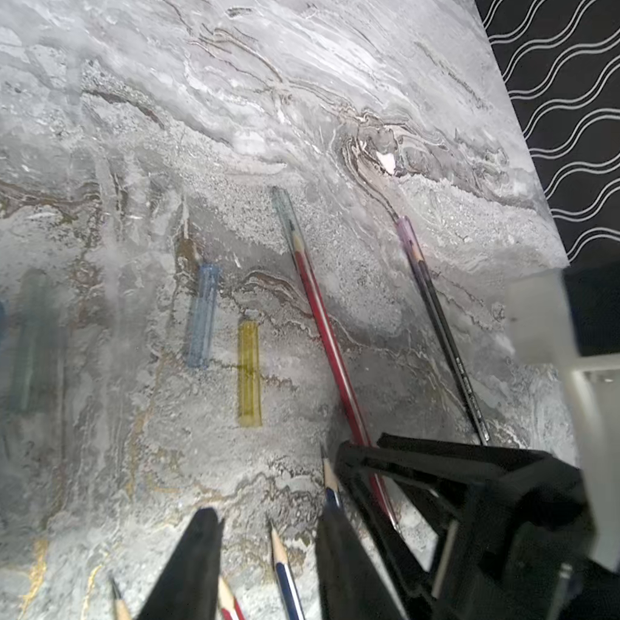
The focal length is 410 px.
- From the wrist camera view, how far is the blue pencil at pixel 291,589 from the fingertips?
- The gap between the jaw tips and the blue pencil at pixel 291,589 is about 10.8 cm.
